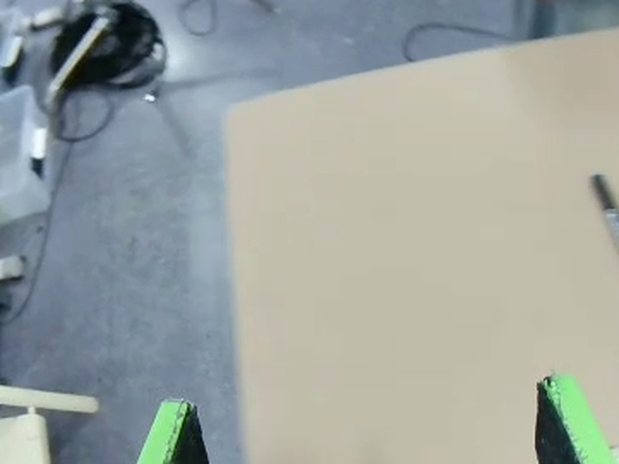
Which is closer: the point at (540, 130), the point at (153, 112)? Tell me briefly.
=> The point at (540, 130) is closer to the camera.
Checking: how far is the point at (489, 9) from my camera right now? No need to be exact. Tell me briefly.
=> The point at (489, 9) sits about 1627 millimetres away.
Pick the nearer of the point at (288, 392) and the point at (419, 36). Tell me briefly.
=> The point at (288, 392) is nearer.
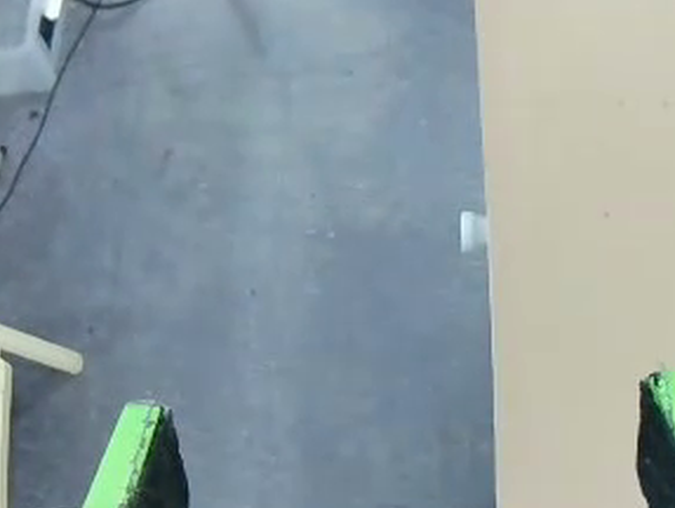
Checking: how far is the point at (217, 255) from my camera right now? No need to be exact. Tell me briefly.
=> The point at (217, 255) sits about 1519 millimetres away.
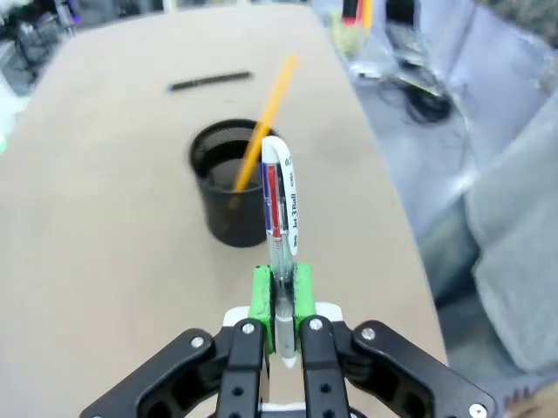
Checking: how far is the point at (30, 177) from my camera right now? No need to be exact. Tell me briefly.
=> The point at (30, 177) sits about 356 millimetres away.
